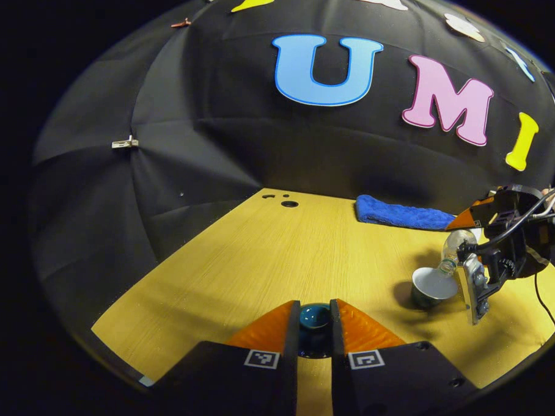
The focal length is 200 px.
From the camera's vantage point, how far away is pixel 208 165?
2.148 feet

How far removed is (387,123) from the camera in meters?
0.472

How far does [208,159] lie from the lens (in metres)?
0.648

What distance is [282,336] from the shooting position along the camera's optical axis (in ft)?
0.275

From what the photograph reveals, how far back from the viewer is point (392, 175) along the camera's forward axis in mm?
555

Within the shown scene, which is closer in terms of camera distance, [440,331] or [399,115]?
[440,331]

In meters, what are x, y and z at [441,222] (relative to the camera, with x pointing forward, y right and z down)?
(0.437, 0.500, 0.050)

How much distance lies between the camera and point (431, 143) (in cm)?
44.9

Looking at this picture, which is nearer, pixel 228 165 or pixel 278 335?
pixel 278 335

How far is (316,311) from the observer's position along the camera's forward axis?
11.5 cm

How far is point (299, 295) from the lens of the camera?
0.253m

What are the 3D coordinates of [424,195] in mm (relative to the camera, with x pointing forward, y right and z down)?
(550, 524, -55)

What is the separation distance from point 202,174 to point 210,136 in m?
0.156

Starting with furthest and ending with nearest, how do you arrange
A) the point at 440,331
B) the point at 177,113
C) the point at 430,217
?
the point at 177,113, the point at 430,217, the point at 440,331

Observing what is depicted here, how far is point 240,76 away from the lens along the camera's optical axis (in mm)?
490

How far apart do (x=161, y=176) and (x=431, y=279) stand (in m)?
0.773

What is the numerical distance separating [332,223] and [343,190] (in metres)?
0.209

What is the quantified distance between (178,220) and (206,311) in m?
0.530

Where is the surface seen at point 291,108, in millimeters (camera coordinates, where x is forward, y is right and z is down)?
(527, 31, -350)

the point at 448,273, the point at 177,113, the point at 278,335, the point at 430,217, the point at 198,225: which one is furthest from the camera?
the point at 198,225

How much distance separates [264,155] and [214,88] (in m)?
0.346

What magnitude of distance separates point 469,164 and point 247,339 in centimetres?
82.3

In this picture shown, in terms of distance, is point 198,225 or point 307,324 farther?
point 198,225
